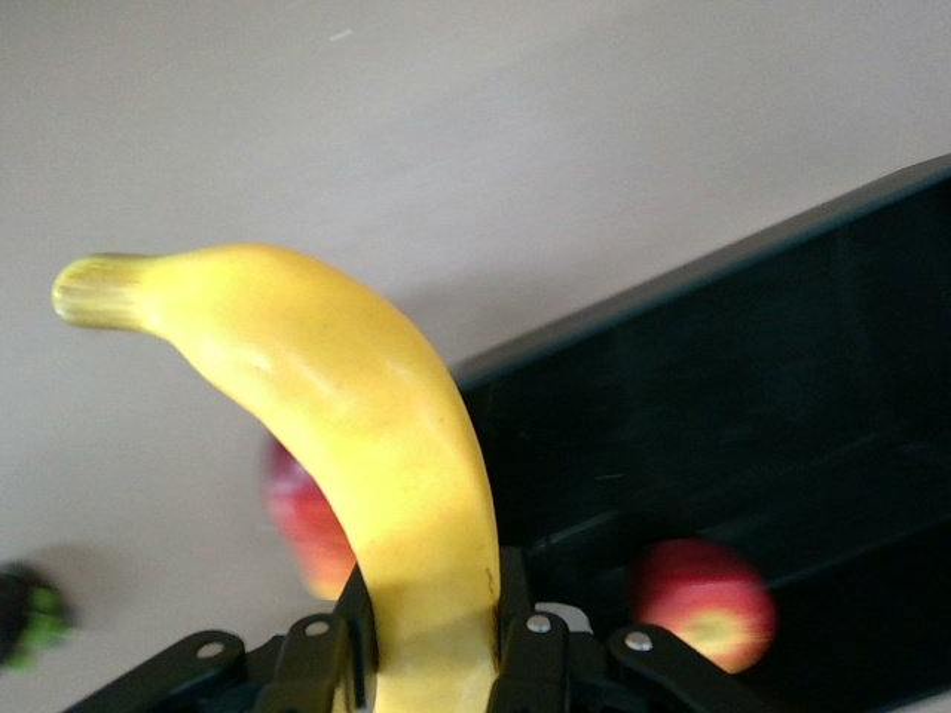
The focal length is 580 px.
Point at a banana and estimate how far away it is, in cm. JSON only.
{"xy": [286, 333], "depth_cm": 11.2}
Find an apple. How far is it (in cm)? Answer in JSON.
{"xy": [694, 587], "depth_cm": 30.8}
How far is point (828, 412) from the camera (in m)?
0.34
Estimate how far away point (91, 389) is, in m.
0.35
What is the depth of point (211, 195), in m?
0.32
